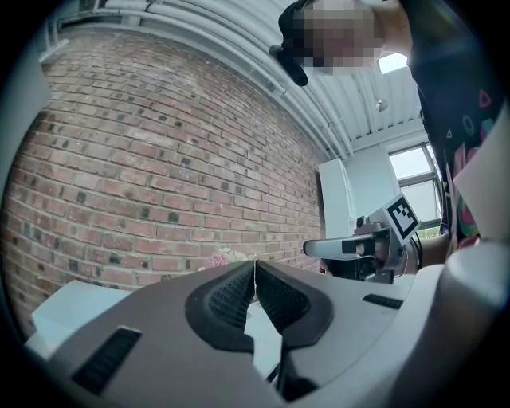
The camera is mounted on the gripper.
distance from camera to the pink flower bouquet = 12.3 inches
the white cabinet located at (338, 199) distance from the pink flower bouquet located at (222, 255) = 51.5 inches
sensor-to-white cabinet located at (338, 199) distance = 45.7 inches
